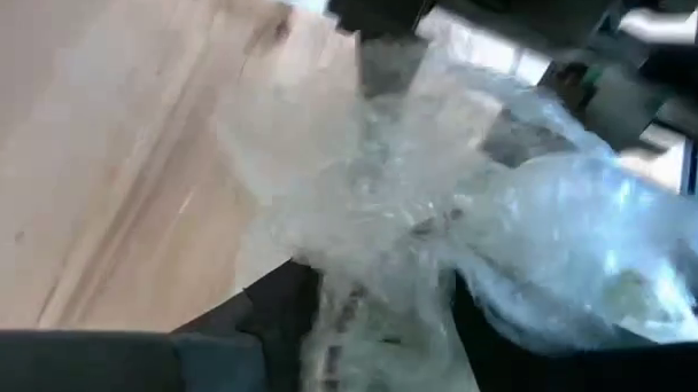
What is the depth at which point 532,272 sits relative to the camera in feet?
0.304

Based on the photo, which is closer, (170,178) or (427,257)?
(427,257)

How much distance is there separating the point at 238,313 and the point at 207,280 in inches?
4.49

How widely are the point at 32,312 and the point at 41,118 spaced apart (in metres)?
0.086

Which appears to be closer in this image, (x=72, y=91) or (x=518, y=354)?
(x=518, y=354)

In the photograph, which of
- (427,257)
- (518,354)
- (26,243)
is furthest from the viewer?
(26,243)

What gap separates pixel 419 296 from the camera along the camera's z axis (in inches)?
3.81

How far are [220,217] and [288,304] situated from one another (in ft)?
0.386

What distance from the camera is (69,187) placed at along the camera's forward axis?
16.5cm

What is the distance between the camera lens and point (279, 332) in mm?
62

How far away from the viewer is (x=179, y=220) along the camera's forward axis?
17.3 cm

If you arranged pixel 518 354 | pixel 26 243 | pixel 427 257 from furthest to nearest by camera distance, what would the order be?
pixel 26 243
pixel 427 257
pixel 518 354

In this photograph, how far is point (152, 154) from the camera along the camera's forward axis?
17.6cm

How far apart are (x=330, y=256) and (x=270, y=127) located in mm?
110

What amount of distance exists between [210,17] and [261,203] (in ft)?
0.341

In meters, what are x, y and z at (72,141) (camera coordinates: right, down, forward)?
(-0.127, -0.025, 0.169)

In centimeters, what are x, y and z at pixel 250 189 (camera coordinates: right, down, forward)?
(-4.8, -0.3, 18.3)

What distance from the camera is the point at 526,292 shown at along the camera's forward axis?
0.076 metres

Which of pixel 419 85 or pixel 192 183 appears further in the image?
pixel 192 183

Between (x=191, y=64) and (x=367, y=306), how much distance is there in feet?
0.518

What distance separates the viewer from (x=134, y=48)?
185 millimetres

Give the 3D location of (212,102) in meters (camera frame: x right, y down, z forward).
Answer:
(-0.069, -0.047, 0.188)

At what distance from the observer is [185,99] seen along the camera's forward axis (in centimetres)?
18.5
